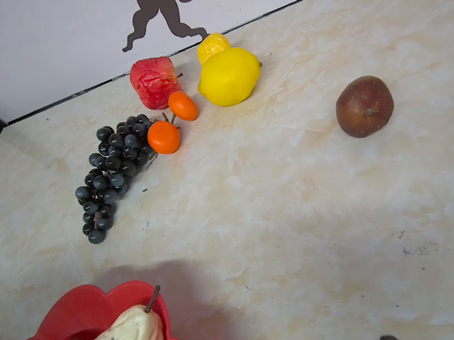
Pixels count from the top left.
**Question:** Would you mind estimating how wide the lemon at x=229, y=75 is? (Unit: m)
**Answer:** ~0.070 m

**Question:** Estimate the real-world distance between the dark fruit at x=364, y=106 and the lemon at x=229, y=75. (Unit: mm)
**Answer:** ~173 mm

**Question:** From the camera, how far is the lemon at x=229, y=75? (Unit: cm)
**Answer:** ~33.2 cm

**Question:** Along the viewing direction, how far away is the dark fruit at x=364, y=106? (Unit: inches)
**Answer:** ~9.6 in

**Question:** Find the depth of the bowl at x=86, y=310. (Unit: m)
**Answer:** ~0.264 m

